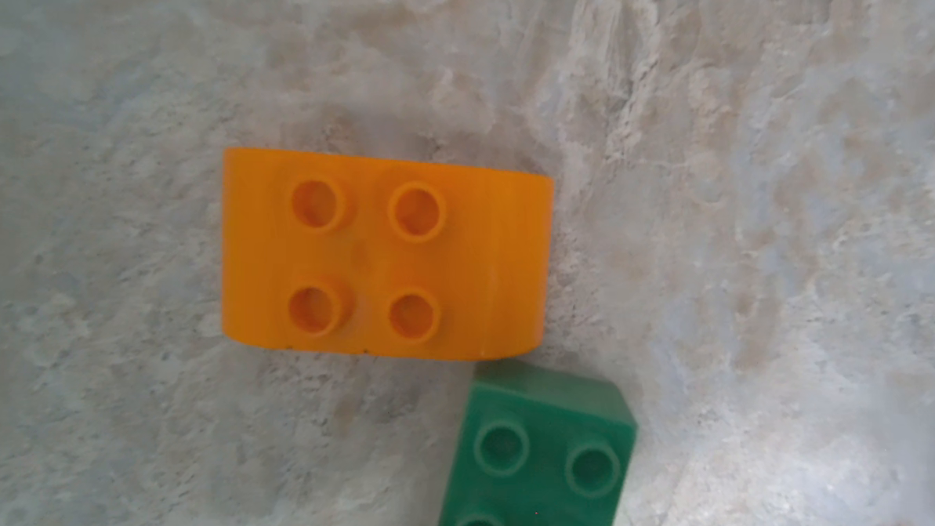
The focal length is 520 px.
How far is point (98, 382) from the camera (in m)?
0.101
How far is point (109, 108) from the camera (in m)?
0.094
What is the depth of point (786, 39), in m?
0.102
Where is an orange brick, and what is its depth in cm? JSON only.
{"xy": [383, 255], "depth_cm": 8.8}
